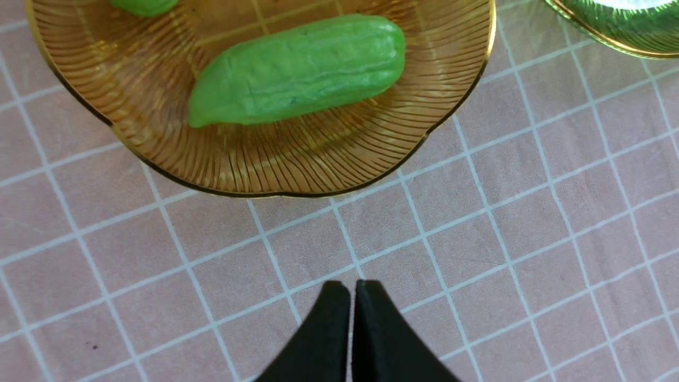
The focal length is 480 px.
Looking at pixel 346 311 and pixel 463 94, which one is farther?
pixel 463 94

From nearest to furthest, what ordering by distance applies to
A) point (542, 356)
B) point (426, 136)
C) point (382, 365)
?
point (382, 365)
point (426, 136)
point (542, 356)

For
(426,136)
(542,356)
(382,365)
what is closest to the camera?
(382,365)

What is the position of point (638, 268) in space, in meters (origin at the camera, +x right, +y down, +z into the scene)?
(0.206, 0.049, 0.334)

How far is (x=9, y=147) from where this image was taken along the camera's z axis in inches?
10.26

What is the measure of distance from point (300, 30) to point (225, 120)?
60 millimetres

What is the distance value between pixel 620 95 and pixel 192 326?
0.318m

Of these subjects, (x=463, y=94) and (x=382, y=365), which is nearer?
(x=382, y=365)

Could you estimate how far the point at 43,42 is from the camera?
0.230 meters

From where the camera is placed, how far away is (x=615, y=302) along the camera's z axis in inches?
12.99

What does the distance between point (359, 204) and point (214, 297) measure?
10.3cm

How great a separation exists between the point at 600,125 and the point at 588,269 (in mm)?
98

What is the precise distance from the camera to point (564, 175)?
32.1cm

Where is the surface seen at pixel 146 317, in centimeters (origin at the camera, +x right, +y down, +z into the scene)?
(-11.2, 6.9, 27.6)

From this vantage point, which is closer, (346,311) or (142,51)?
(346,311)

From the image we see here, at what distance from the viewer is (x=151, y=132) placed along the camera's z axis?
0.259 m

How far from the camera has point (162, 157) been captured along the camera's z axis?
0.248 m

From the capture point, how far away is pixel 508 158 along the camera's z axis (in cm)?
31.2

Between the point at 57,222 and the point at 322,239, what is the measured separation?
5.83 inches

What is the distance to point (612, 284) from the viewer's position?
0.329 meters

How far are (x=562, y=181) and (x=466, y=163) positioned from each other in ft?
0.229

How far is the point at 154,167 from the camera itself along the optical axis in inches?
9.48

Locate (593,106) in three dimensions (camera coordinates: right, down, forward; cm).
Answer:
(17.0, -6.1, 32.5)
